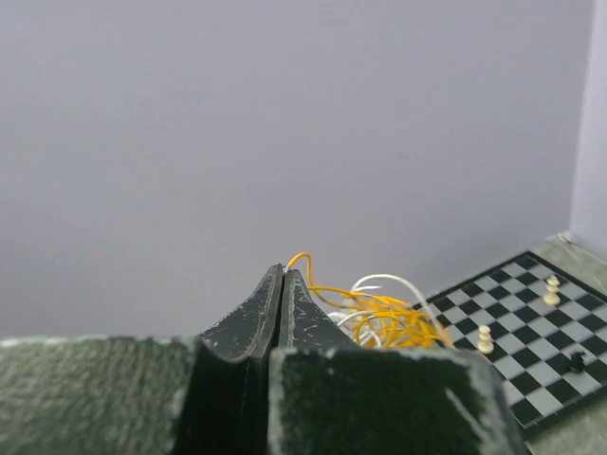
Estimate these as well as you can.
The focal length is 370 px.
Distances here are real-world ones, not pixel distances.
Prompt: So how far is point (16, 159) from point (566, 93)?
Response: A string stretched from point (16, 159) to point (566, 93) would measure 934mm.

Prompt: So how far is point (27, 118) from point (403, 414)?
Response: A string stretched from point (27, 118) to point (403, 414) would measure 615mm.

Prompt: So how far is point (498, 17) from point (519, 275)?
Response: A string stretched from point (498, 17) to point (519, 275) would measure 504mm.

Prompt: closer to camera: point (519, 275) or point (27, 118)?
Response: Comparing point (519, 275) with point (27, 118), the nearer to the camera is point (27, 118).

Prompt: How far into the scene is point (403, 414), counting from the camera?
Response: The estimated depth of point (403, 414) from the camera is 30mm.

Prompt: Point (261, 30) and point (498, 17): which one is nearer to the camera?
Response: Between point (261, 30) and point (498, 17), the one that comes first in depth is point (261, 30).

